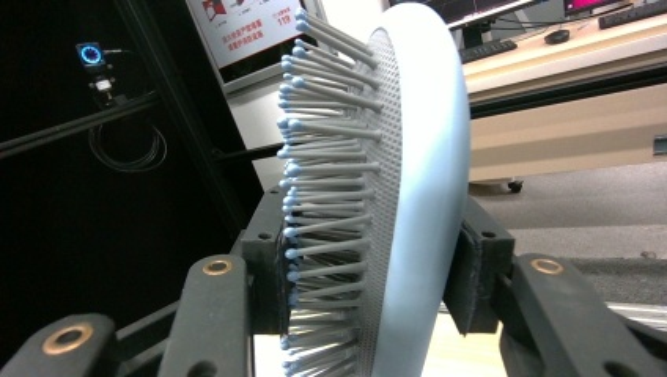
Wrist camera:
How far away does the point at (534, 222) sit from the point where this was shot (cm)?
150.3 cm
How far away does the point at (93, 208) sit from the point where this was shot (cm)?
120.7 cm
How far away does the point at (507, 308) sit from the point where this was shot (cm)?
7.5 cm
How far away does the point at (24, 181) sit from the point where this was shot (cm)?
105.1 cm
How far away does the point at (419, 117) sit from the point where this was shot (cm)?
6.7 cm
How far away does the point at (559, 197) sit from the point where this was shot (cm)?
158.9 cm
